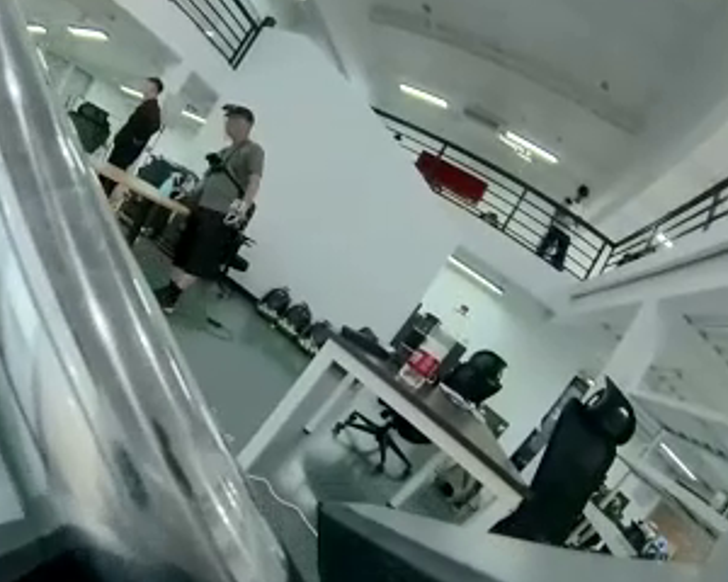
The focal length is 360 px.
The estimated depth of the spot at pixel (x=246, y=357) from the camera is 2656mm.
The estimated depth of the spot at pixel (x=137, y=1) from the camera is 3110mm.
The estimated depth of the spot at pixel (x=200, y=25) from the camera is 4079mm.
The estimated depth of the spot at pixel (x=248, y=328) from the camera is 3413mm.
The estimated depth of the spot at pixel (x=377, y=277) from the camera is 4444mm.
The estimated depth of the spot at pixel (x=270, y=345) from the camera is 3381mm.
